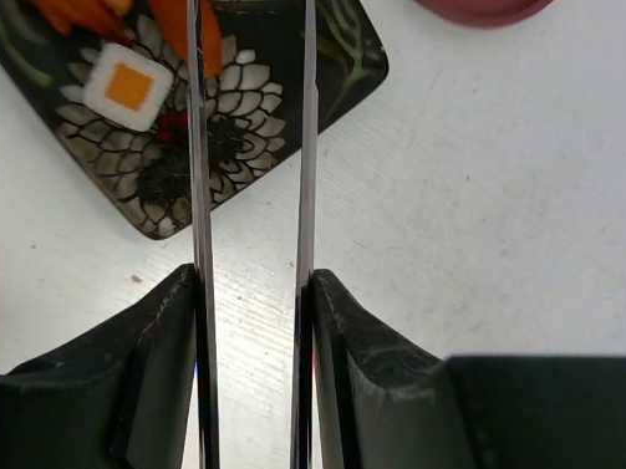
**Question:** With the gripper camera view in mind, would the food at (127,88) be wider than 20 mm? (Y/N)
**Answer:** Y.

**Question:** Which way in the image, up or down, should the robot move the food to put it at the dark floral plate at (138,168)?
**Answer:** Down.

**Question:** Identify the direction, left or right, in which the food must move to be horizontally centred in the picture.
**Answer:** Right.

